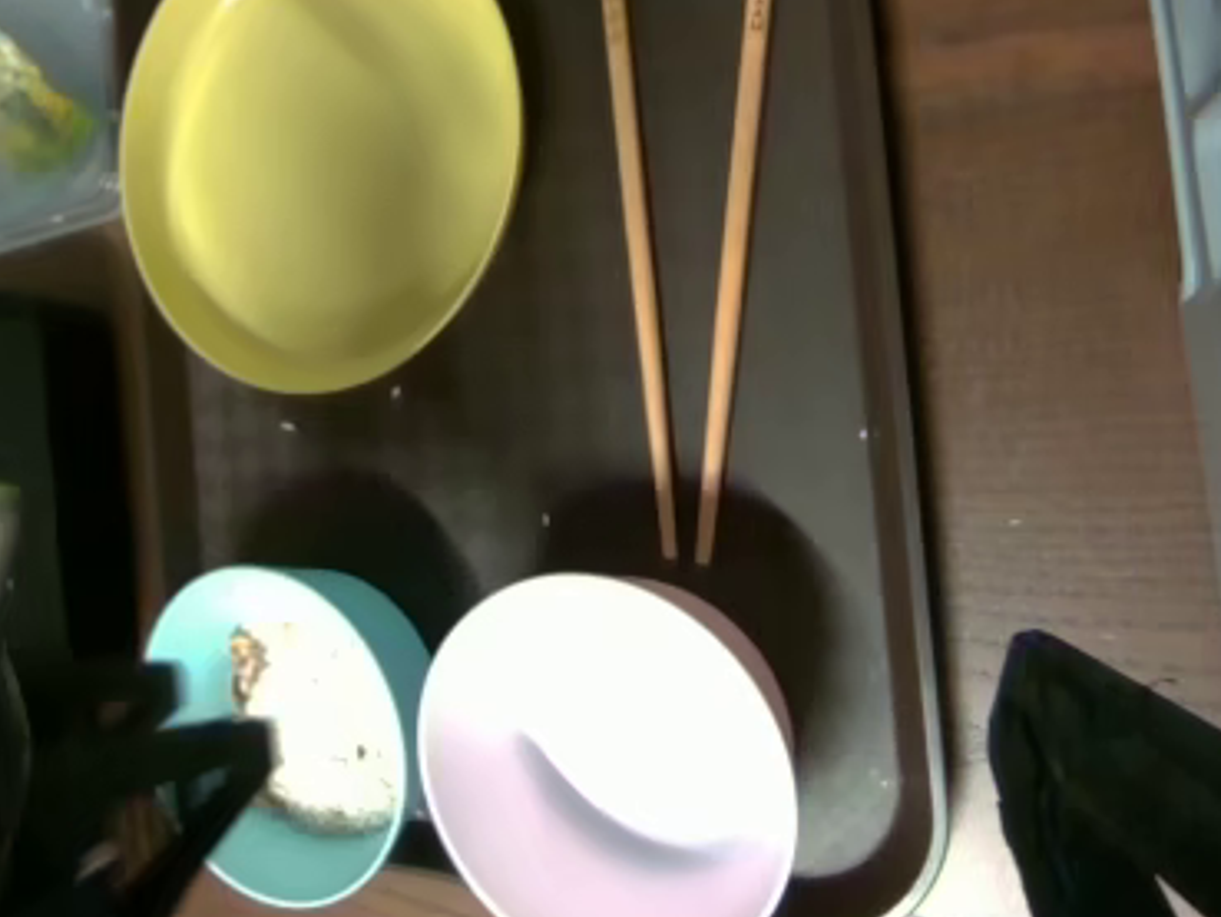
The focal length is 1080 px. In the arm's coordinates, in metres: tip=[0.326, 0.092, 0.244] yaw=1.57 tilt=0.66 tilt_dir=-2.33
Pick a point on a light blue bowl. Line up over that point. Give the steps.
Light blue bowl: pixel (292, 868)
Where the gripper would land: (908, 463)
Gap right in the picture ~ -0.210 m
Gap up in the picture ~ -0.161 m
Picture right, in the arm's axes = (cos(yaw), sin(yaw)) = (cos(1.57), sin(1.57)) = (0.001, 1.000)
Picture up, in the arm's axes = (-sin(yaw), cos(yaw)) = (-1.000, 0.001)
Move = gap right * picture right + gap up * picture up = -0.210 * (0.001, 1.000) + (-0.161) * (-1.000, 0.001) = (0.161, -0.210) m
New position = tip + move = (0.326, 0.092) + (0.161, -0.210) = (0.487, -0.118) m
Distance to move = sqrt(0.161**2 + (-0.210)**2) = 0.265 m
Lined up to begin with (within 0.02 m)? 0.265 >= 0.02, so no
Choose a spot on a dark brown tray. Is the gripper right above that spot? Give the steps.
Dark brown tray: pixel (441, 481)
Where the gripper would land: (908, 463)
Gap right in the picture ~ -0.160 m
Gap up in the picture ~ -0.016 m
Picture right, in the arm's axes = (cos(yaw), sin(yaw)) = (cos(1.57), sin(1.57)) = (0.001, 1.000)
Picture up, in the arm's axes = (-sin(yaw), cos(yaw)) = (-1.000, 0.001)
Move = gap right * picture right + gap up * picture up = -0.160 * (0.001, 1.000) + (-0.016) * (-1.000, 0.001) = (0.016, -0.160) m
New position = tip + move = (0.326, 0.092) + (0.016, -0.160) = (0.342, -0.068) m
Distance to move = sqrt(0.016**2 + (-0.160)**2) = 0.161 m
Lined up (within 0.02 m)? 0.161 >= 0.02, so no
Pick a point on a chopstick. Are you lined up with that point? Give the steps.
Chopstick: pixel (736, 312)
Where the gripper would land: (908, 463)
Gap right in the picture ~ -0.051 m
Gap up in the picture ~ 0.045 m
Picture right, in the arm's axes = (cos(yaw), sin(yaw)) = (cos(1.57), sin(1.57)) = (0.001, 1.000)
Picture up, in the arm's axes = (-sin(yaw), cos(yaw)) = (-1.000, 0.001)
Move = gap right * picture right + gap up * picture up = -0.051 * (0.001, 1.000) + 0.045 * (-1.000, 0.001) = (-0.045, -0.051) m
New position = tip + move = (0.326, 0.092) + (-0.045, -0.051) = (0.281, 0.041) m
Distance to move = sqrt((-0.045)**2 + (-0.051)**2) = 0.068 m
Lined up (within 0.02 m)? 0.068 >= 0.02, so no
